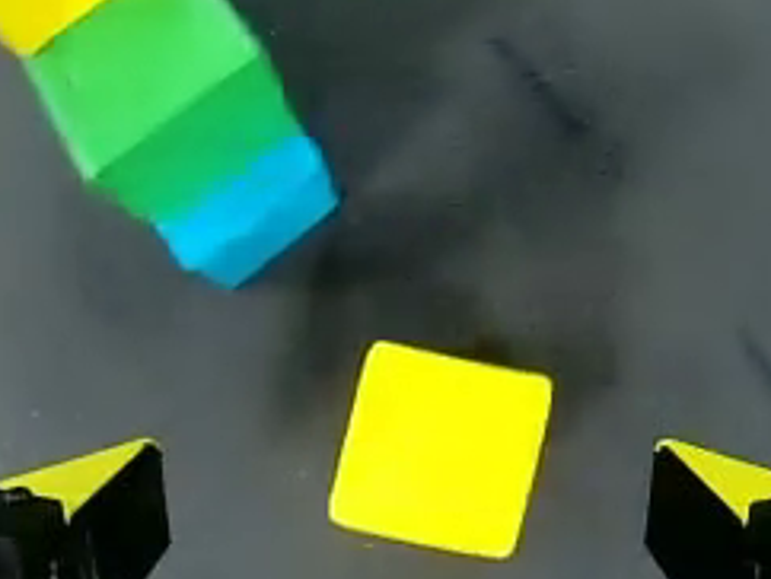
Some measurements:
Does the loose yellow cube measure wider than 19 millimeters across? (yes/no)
yes
